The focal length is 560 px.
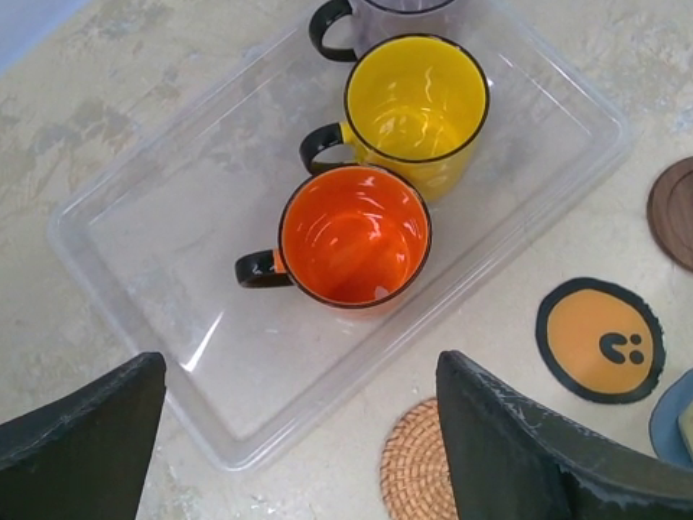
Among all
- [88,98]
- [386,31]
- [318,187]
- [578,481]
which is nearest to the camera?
[578,481]

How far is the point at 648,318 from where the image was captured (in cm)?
39.2

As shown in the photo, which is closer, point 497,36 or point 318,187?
point 318,187

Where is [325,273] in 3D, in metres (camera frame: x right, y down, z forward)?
(-0.015, 0.010, 0.398)

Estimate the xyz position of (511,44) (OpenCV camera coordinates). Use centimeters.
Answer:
(12.9, -16.9, 44.5)

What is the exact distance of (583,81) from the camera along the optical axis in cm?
43.5

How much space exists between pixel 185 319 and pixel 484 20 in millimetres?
330

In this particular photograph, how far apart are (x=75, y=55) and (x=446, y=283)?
0.36 m

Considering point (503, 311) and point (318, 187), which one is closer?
point (318, 187)

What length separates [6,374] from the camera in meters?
0.41

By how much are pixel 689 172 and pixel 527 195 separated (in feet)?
0.38

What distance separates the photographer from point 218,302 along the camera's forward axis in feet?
1.35

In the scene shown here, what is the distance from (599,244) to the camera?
0.41m

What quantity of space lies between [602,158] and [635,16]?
12.3cm

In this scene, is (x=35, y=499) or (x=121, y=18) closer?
(x=35, y=499)

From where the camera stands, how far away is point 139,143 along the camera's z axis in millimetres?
445

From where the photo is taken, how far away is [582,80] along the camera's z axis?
0.43 meters

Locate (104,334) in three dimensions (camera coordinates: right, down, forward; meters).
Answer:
(-0.181, 0.055, 0.412)

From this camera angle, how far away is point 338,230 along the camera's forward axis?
39.8 cm

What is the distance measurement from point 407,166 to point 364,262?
3.33 inches

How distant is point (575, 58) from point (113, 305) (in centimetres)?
40.1

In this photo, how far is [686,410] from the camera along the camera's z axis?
14.02 inches

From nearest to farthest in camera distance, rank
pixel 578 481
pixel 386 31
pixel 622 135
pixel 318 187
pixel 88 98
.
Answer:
pixel 578 481, pixel 318 187, pixel 386 31, pixel 622 135, pixel 88 98
